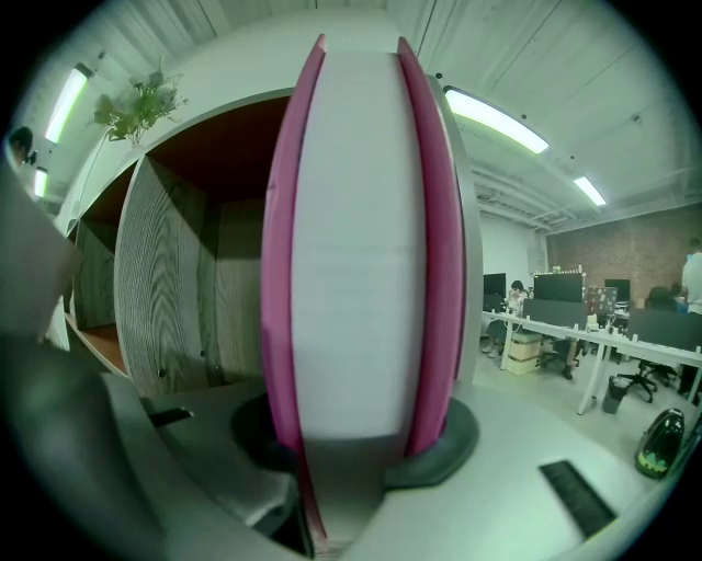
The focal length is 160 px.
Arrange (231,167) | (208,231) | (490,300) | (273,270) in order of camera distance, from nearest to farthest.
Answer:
(273,270), (231,167), (208,231), (490,300)

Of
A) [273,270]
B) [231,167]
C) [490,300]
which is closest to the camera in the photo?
[273,270]

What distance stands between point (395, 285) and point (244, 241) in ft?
0.710

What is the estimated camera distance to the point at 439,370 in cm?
4.7

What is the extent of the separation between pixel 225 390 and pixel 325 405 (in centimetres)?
4.8

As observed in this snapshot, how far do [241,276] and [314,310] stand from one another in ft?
0.636

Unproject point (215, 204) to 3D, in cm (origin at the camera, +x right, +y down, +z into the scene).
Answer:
(-18.9, -10.6, 17.8)

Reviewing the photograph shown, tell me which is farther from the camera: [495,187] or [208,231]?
[495,187]

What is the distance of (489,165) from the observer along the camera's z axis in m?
1.659

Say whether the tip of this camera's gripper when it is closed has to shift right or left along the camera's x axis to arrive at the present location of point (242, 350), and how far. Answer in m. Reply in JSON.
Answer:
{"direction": "left", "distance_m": 0.141}

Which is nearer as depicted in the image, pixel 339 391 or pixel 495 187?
pixel 339 391

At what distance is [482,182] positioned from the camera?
1.880 m

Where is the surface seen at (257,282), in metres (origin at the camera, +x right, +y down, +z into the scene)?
(-0.120, 0.002, 0.192)

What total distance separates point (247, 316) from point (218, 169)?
0.173 metres

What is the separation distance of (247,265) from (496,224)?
4085 millimetres

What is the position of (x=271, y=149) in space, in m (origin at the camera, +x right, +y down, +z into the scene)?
(-0.070, -0.113, 0.112)

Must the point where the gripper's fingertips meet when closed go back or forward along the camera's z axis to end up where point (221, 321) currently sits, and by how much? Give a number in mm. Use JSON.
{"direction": "forward", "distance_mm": 83}

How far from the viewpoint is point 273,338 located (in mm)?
48

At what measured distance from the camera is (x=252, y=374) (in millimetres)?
191

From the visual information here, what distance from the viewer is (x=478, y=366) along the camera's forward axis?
1.799m

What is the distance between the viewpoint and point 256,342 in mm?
191

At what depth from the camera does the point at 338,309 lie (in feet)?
0.164

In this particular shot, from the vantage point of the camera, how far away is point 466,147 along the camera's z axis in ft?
4.794

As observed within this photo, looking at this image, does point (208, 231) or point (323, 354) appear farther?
point (208, 231)

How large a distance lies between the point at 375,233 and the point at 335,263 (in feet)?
0.051

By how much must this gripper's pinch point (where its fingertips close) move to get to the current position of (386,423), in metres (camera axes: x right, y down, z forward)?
(0.020, 0.002, -0.056)

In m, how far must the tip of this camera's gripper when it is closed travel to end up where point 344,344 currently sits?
0.065
